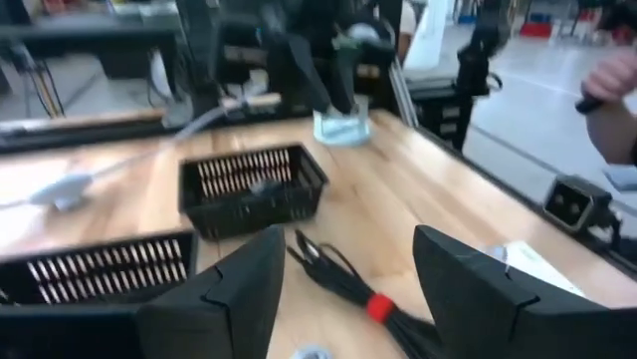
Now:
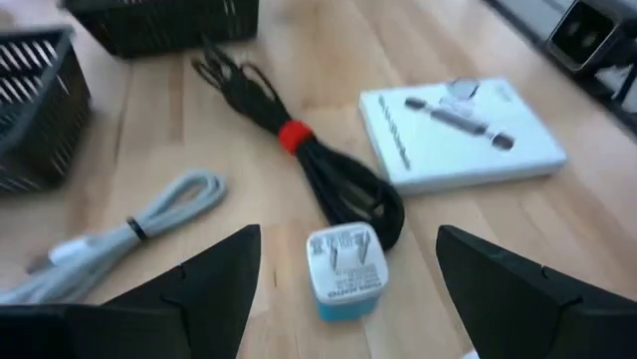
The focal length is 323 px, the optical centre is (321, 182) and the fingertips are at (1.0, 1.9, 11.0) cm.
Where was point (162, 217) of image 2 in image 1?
out of view
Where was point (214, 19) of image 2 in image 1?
[280, 209]
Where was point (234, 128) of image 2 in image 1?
[321, 300]
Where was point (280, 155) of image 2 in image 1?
[368, 324]
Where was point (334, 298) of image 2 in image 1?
out of view
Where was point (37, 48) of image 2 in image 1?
[166, 246]
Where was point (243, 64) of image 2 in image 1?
[321, 244]
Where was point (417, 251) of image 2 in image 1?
out of view
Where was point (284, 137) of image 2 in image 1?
[372, 309]
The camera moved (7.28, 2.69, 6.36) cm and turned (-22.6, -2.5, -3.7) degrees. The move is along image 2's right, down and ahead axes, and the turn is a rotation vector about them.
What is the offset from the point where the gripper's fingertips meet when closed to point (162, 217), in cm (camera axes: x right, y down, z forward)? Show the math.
In image 1: out of view, so can't triangulate
Depth by eye ≈ 18.3 cm
Right of the camera = (x - centre x) × depth / focal length = (162 - 321) × 18.3 / 323 = -9.0 cm
Down from the camera = (y - centre y) × depth / focal length = (217 - 182) × 18.3 / 323 = 2.0 cm
From the fingertips = (right, down, depth) - fingertips = (-9.0, 2.0, 18.3) - (1.0, 1.9, 11.0) = (-10.0, 0.1, 7.3) cm
Would the fingertips close on that exact spot? no
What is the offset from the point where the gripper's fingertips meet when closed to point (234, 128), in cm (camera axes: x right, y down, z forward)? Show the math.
In image 1: (321, 300)
Lens distortion: small
With the camera's turn undone = (321, 300) rotated by (22.6, 2.5, 3.7) degrees = (332, 168)
Disparity in x = 332 - 234 = 98 px
Pixels from centre = 332 - 321 = 11 px
Depth = (focal length × move right - pixels from centre × move ahead) / disparity = (323 × 7.28 - 11 × 6.36) / 98 = (2351.44 - 69.96) / 98 = 2281.48 / 98 = 23.3 cm
Right of the camera = (x - centre x) × depth / focal length = (234 - 321) × 23.3 / 323 = -6.3 cm
Down from the camera = (y - centre y) × depth / focal length = (128 - 182) × 23.3 / 323 = -3.9 cm
From the fingertips = (right, down, depth) - fingertips = (-6.3, -3.9, 23.3) - (1.0, 1.9, 11.0) = (-7.3, -5.8, 12.3) cm
Would the fingertips close on that exact spot? no
